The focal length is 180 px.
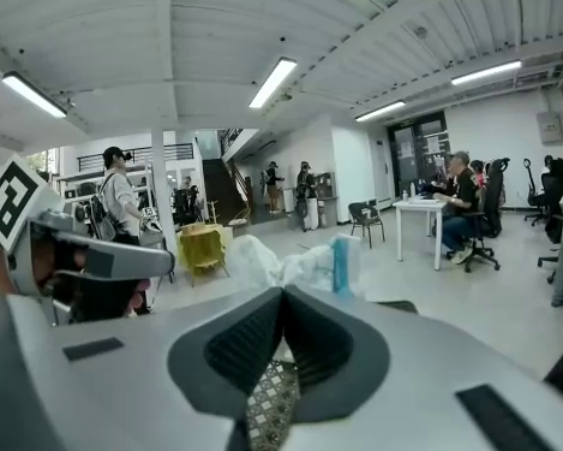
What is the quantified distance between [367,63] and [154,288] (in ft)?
15.373

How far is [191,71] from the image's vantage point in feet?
5.953

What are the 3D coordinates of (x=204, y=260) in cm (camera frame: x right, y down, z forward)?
(-105.9, 50.2, 242.9)

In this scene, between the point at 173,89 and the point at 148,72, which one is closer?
the point at 148,72

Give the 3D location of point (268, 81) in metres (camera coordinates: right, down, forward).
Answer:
(-0.168, -1.766, 1.810)

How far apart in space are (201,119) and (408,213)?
558.5cm

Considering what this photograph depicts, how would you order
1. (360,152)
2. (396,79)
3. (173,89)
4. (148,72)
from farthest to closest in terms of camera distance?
(360,152) → (396,79) → (173,89) → (148,72)

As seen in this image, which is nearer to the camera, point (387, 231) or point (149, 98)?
point (149, 98)

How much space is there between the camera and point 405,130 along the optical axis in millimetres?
4283

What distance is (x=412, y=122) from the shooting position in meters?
4.028

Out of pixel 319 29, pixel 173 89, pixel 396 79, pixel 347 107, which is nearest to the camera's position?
pixel 319 29

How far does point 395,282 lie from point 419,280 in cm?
26.5

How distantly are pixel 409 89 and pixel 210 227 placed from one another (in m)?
4.520

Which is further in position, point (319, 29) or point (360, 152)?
point (360, 152)

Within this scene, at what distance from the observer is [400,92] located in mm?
2797

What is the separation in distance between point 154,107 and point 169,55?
1.697 metres

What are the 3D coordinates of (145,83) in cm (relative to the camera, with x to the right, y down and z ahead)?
(-184.6, -181.6, 162.7)

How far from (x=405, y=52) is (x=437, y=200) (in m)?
2.256

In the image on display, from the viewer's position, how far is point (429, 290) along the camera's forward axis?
1.494 metres

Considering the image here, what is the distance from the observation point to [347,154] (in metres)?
4.195

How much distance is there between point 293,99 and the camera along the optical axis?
291.4 cm

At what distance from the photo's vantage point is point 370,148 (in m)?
4.585

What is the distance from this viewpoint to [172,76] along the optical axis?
5.337 ft
